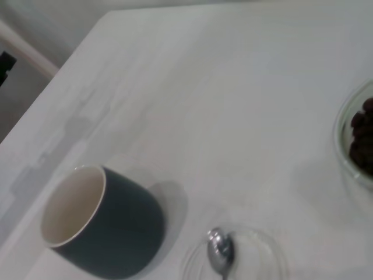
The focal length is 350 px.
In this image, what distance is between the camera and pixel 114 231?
0.291 metres

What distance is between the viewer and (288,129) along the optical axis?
319 mm

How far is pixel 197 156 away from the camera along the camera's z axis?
0.366 m

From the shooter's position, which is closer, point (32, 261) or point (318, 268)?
point (318, 268)

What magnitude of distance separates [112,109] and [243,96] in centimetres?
22.2

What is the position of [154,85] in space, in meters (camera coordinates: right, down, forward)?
(-0.049, -0.077, 0.487)

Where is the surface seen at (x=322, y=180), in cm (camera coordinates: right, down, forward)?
(10.2, 3.1, 27.5)

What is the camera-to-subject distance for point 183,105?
0.426m

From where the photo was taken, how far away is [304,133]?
1.005ft

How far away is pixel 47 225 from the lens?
31.8cm

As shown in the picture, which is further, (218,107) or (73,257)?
(218,107)

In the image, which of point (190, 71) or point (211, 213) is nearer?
point (211, 213)

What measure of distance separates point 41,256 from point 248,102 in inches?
11.93

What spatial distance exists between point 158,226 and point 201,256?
2.12 inches

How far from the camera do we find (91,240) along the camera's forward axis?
281 mm

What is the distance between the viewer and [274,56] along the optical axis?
1.249 ft

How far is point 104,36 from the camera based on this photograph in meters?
0.682

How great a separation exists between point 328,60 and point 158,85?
0.741 feet

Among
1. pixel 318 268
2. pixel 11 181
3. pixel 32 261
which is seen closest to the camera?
pixel 318 268

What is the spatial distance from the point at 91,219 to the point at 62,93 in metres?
0.434

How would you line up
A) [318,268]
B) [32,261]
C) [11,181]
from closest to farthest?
[318,268] → [32,261] → [11,181]

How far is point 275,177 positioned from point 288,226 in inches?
1.80

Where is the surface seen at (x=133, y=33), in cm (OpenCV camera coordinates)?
(-9.9, -18.5, 61.4)
